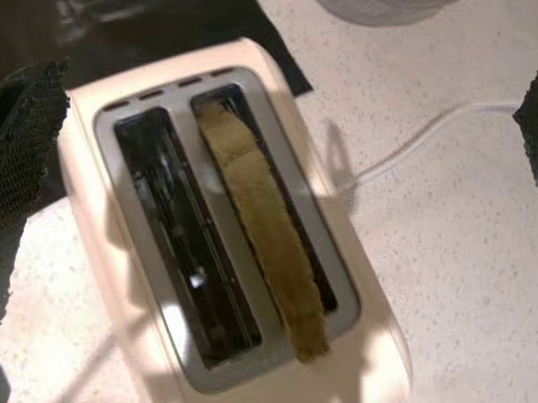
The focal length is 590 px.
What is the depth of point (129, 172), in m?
0.266
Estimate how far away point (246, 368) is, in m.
0.253
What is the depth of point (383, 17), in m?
0.543
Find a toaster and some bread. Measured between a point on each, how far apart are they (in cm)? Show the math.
Toaster: at (235, 302), depth ≈ 25.7 cm
Bread: at (260, 221), depth ≈ 23.7 cm
Gap in the image plane ≈ 4.0 cm
Depth gap = 25.7 − 23.7 = 2.0 cm
Straight-line distance = √(gap in the image plane² + depth gap²) = √(4.0² + 2.0²) = 4.5 cm
